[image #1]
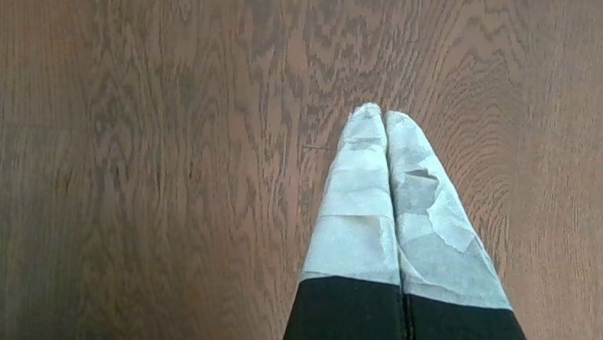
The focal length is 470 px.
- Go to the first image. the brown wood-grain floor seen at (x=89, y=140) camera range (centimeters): 59.2
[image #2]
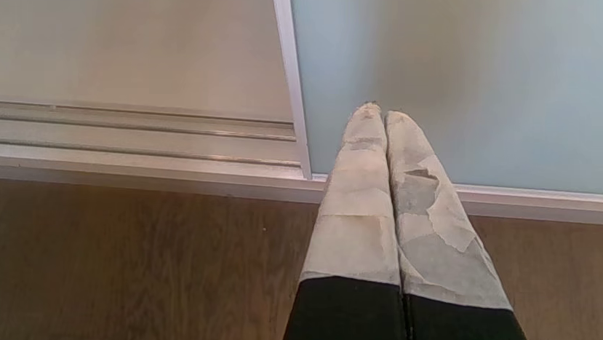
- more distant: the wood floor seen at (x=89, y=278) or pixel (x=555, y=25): wood floor seen at (x=89, y=278)
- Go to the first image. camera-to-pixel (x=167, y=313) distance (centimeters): 60.5
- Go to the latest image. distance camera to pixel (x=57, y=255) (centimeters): 74.2
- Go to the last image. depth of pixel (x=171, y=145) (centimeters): 72.6
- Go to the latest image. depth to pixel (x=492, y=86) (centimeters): 44.5
